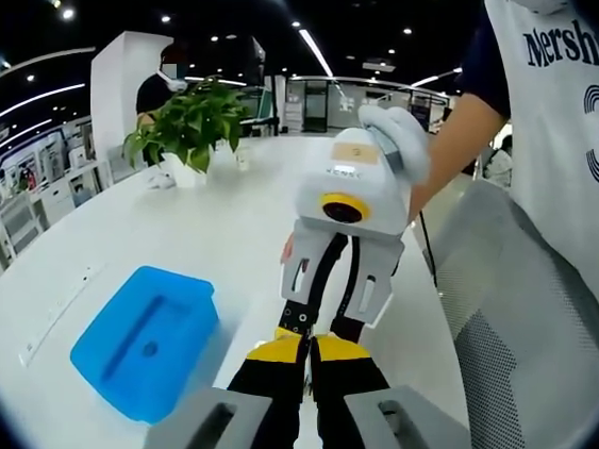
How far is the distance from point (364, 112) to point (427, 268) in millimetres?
282

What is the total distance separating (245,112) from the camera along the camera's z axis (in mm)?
609

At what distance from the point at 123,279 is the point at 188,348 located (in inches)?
8.54

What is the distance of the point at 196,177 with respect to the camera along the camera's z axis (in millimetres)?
641

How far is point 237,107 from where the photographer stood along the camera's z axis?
0.587 meters

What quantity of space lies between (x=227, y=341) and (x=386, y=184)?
219 millimetres

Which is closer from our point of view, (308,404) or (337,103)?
(308,404)

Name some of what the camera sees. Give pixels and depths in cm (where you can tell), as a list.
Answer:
- numbered jersey [567,96]
- potted plant [192,122]: 47.5 cm
- mesh chair [516,330]

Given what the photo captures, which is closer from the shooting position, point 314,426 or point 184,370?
point 314,426

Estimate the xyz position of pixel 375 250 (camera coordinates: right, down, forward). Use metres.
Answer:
(0.055, 0.019, 0.156)

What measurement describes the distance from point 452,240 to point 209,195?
587 mm

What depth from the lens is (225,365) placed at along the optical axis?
0.185 metres

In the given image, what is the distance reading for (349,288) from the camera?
6.08 inches

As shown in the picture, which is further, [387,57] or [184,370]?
[387,57]

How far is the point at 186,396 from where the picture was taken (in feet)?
0.483

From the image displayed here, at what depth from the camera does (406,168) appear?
0.119 m

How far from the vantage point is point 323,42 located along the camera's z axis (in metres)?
3.582

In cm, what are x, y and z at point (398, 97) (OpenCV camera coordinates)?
(264.4, -349.3, 495.7)
